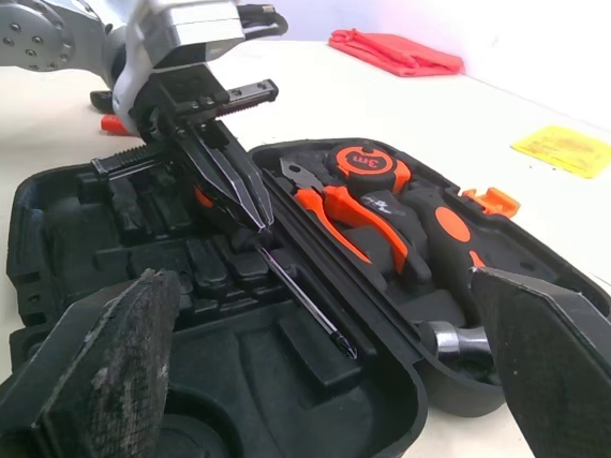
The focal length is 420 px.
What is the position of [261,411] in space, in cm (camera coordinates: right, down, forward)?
(-1.8, 7.3, 16.8)

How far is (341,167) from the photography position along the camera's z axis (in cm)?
33.6

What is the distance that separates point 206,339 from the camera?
191mm

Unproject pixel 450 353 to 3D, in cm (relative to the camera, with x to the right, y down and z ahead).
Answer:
(6.9, 5.9, 20.3)

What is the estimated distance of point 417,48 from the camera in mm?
782

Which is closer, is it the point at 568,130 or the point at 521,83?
the point at 568,130

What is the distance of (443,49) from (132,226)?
2.566 ft

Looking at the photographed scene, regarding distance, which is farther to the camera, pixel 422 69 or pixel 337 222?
pixel 422 69

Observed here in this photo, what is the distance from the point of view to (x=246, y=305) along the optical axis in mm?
219

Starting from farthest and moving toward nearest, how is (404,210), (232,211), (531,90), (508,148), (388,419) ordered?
(531,90) → (508,148) → (404,210) → (232,211) → (388,419)

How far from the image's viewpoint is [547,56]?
700mm

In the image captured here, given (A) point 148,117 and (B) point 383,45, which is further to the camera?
(B) point 383,45

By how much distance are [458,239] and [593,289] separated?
8.0 cm

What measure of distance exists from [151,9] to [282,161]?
16.6 cm

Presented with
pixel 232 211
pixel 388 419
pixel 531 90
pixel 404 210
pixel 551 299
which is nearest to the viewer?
pixel 551 299

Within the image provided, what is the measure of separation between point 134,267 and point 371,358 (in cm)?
13.2

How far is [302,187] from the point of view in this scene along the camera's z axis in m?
0.32

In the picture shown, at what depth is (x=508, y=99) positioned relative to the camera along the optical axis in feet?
2.29

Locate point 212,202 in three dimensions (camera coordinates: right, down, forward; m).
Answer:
(-0.054, -0.015, 0.246)

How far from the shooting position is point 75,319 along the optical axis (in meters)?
0.07

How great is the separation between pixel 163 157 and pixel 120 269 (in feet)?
0.24

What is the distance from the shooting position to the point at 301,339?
7.98 inches

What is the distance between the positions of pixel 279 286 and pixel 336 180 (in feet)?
0.41
